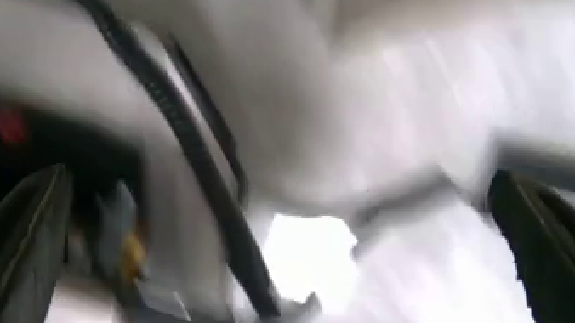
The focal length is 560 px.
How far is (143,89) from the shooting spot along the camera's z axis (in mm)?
497

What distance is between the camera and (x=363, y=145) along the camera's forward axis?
2.489ft

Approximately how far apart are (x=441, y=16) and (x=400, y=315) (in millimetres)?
405

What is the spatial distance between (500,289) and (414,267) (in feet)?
0.41

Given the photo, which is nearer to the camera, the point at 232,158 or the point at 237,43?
the point at 232,158

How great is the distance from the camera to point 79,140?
508 millimetres

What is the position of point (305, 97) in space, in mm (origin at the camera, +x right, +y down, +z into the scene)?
(21, -83, 747)

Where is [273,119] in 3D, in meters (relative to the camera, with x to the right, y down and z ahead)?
(-0.021, -0.055, 0.752)

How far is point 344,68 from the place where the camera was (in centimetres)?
74.2

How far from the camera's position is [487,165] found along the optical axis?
764mm

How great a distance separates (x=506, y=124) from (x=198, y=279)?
18.18 inches

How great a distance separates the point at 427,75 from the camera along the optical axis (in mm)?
748

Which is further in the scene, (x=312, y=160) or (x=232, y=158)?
(x=312, y=160)

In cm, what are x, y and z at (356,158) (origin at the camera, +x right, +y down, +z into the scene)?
(9.0, -0.3, 76.1)

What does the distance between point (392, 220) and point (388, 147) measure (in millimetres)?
100

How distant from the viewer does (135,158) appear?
51.4cm

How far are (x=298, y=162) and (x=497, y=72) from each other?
0.914 feet

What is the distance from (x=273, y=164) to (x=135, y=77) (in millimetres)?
302

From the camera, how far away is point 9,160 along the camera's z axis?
507 mm

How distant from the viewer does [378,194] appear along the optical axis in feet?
2.52

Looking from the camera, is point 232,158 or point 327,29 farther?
point 327,29
